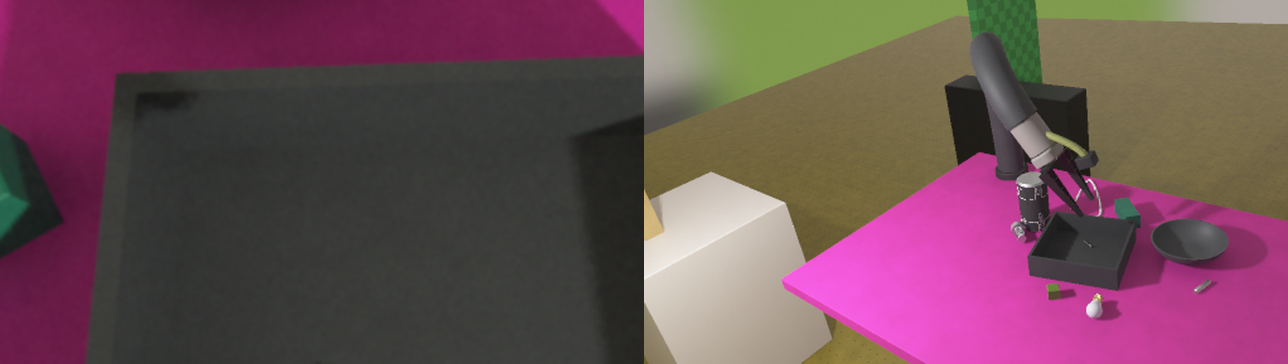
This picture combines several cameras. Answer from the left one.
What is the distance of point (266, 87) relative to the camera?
163 millimetres

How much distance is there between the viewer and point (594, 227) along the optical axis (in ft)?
0.631

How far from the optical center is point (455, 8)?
219 mm

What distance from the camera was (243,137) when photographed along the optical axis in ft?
0.648

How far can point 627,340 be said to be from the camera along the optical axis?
18.3 cm
